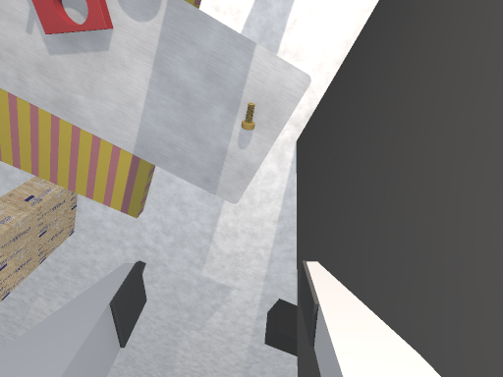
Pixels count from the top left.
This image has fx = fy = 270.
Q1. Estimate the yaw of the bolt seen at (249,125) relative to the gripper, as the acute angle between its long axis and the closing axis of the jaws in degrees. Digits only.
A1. 80

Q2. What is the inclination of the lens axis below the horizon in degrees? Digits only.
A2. 57

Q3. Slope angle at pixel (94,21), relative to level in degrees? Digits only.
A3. 0

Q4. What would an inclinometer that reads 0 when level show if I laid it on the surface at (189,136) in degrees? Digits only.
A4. 0

